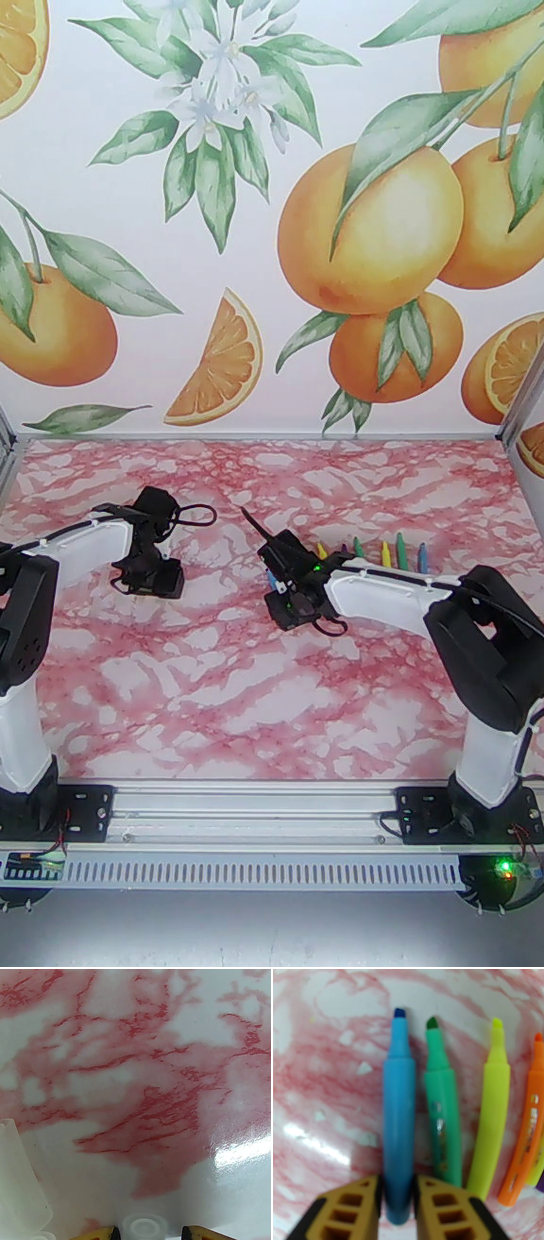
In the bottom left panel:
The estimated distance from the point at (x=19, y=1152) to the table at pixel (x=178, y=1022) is 6.3 centimeters.
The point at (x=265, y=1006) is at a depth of 6.8 centimeters.
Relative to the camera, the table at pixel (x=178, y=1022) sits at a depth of 6.8 centimeters.
